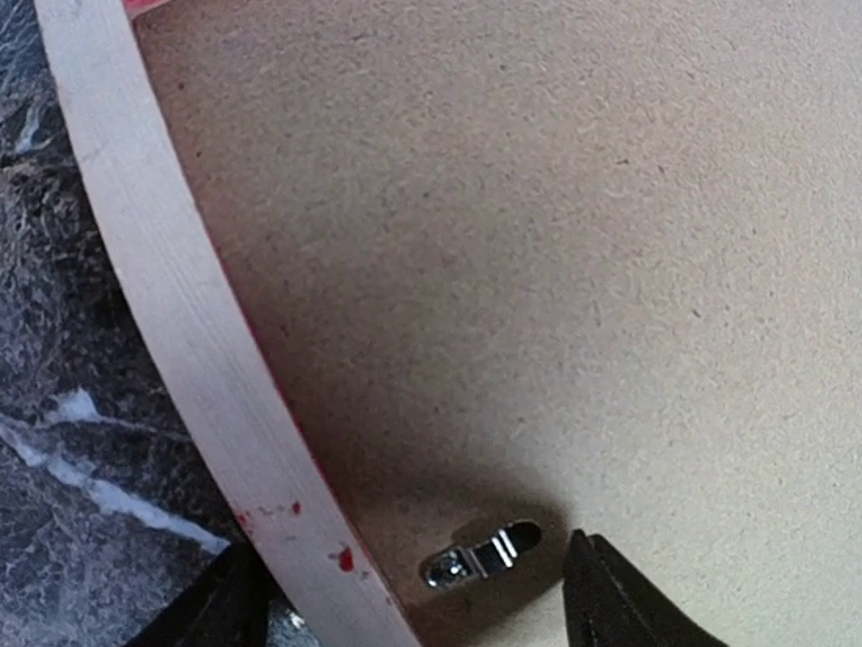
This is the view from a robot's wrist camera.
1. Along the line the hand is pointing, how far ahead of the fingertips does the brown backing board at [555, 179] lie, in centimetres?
3.4
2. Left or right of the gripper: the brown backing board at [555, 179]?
right
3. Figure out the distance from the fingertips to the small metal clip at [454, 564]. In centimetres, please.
0.8
